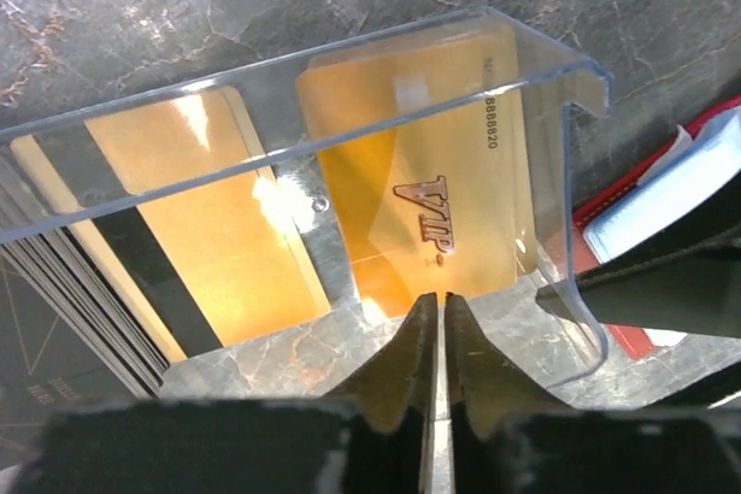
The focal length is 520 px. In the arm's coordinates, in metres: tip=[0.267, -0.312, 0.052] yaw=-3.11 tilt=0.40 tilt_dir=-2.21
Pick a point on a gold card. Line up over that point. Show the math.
Gold card: pixel (427, 181)
Going straight down, the gripper lands at: (425, 265)
Gap right in the image: about 0.001 m
Gap up in the image: about 0.030 m
Image right, in the arm's axes = (cos(yaw), sin(yaw)) = (cos(-3.11), sin(-3.11)) = (-1.000, -0.032)
Image up, in the arm's axes = (-sin(yaw), cos(yaw)) = (0.032, -1.000)
Move = gap right * image right + gap up * image up = 0.001 * (-1.000, -0.032) + 0.030 * (0.032, -1.000) = (0.000, -0.030) m
New position = tip + move = (0.267, -0.312) + (0.000, -0.030) = (0.267, -0.342) m
Length of the move = sqrt(0.000^2 + (-0.030)^2) = 0.030 m
Lined up before the move (within 0.02 m)? 0.030 >= 0.02, so no
